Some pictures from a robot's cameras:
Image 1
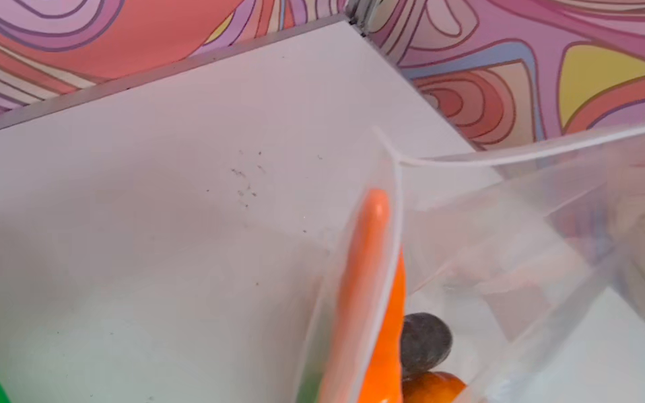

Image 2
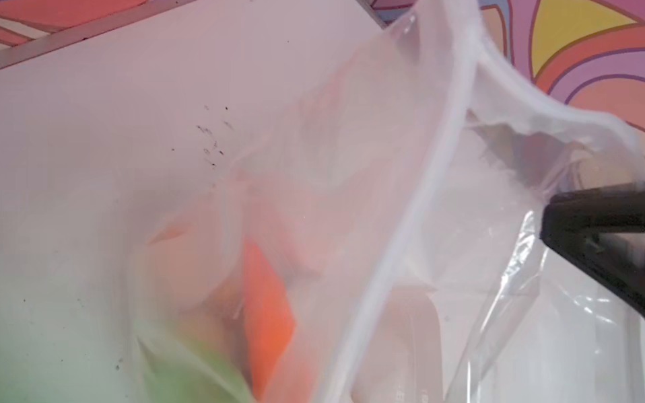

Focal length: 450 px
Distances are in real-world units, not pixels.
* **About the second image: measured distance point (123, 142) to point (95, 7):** 0.178 m
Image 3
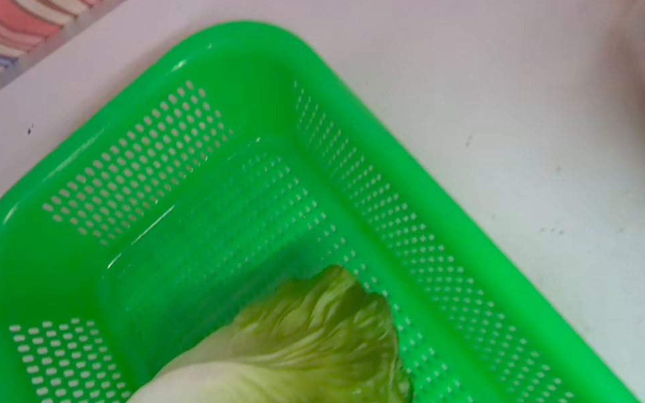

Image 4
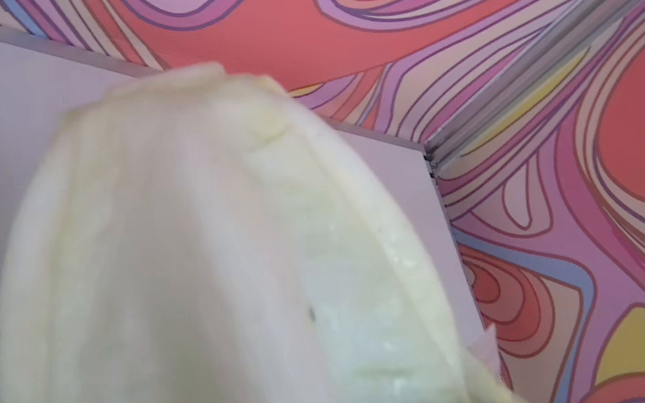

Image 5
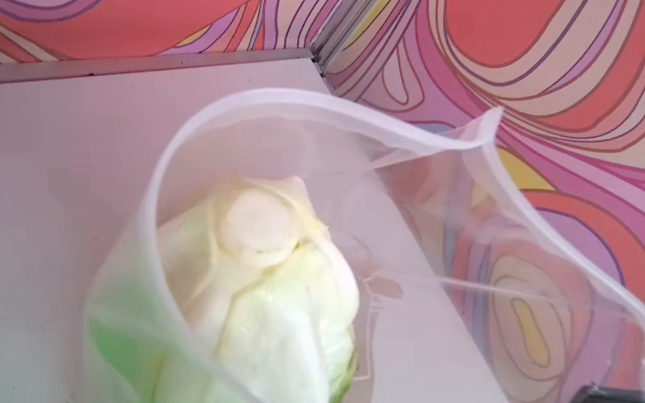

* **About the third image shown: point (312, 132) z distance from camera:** 0.314 m
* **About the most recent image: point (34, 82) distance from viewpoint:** 0.459 m
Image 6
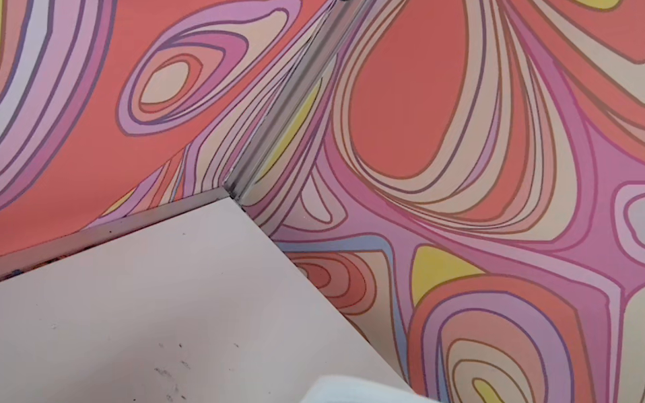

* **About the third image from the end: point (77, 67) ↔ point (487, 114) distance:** 0.529 m
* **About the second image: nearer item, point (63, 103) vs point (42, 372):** point (42, 372)
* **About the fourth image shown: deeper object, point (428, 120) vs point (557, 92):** point (428, 120)
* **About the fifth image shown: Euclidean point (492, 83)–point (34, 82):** 0.555 m
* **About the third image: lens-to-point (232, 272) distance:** 0.341 m
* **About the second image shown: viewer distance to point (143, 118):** 0.459 m
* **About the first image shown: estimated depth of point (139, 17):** 0.503 m
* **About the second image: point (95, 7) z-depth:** 0.500 m
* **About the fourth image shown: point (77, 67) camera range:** 0.430 m
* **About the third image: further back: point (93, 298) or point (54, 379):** point (93, 298)
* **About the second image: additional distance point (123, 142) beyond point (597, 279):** 0.270 m
